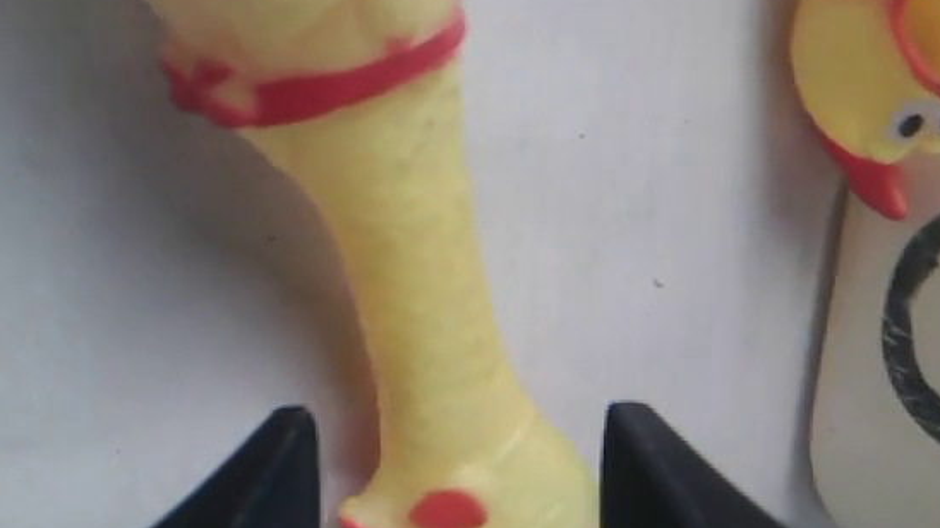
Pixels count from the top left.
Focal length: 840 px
Q1. Operator question: how far should I jog the arm left/right and up/down to center on the rubber chicken at column 885, row 48?
A1. Go 10.6cm to the right and 4.3cm up.

Q2. Compute the distance along the gripper's forward axis from the finger tips to the rubber chicken at column 885, row 48.
A2. The rubber chicken at column 885, row 48: 11.1cm.

